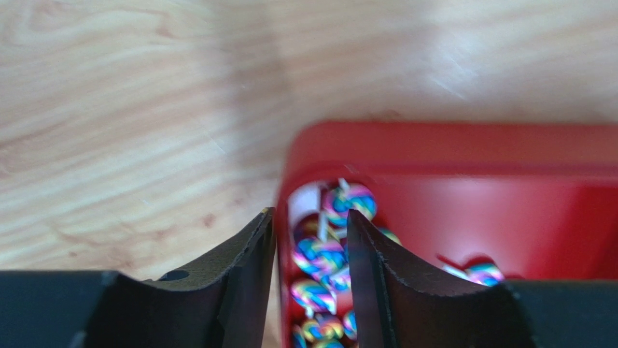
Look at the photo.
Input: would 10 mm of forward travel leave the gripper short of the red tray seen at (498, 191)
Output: Yes
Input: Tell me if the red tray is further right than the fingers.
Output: Yes
